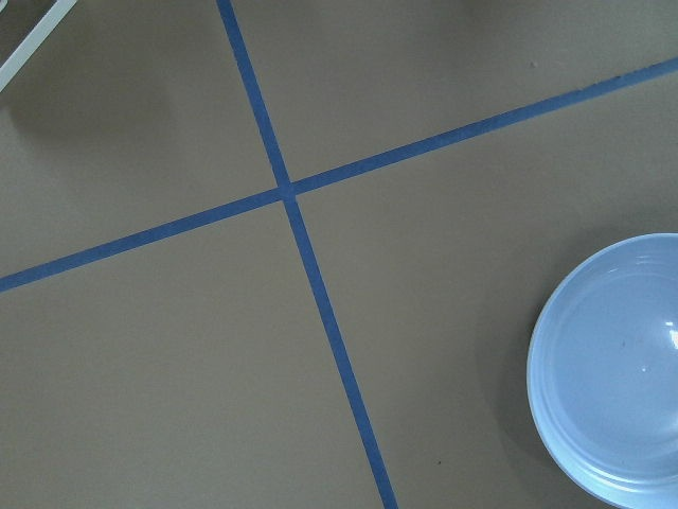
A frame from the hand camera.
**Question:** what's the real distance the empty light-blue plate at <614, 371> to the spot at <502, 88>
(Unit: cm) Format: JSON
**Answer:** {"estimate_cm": 22.8}

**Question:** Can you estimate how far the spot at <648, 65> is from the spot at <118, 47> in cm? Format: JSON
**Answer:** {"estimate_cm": 39.6}

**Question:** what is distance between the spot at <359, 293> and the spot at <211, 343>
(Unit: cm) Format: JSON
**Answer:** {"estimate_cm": 11.5}

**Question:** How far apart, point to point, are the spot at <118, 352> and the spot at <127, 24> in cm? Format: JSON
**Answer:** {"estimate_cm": 24.1}

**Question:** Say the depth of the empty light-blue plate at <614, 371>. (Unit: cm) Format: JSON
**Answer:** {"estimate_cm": 36.8}

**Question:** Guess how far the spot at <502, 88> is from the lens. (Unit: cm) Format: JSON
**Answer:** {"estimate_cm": 36.7}

